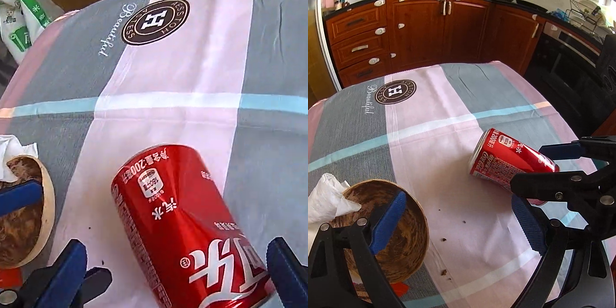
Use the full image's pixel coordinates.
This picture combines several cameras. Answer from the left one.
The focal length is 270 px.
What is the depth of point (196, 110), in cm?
19.9
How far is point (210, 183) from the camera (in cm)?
13.4
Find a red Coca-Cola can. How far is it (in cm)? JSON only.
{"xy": [191, 241], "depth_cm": 10.9}
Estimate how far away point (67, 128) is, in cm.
24.9
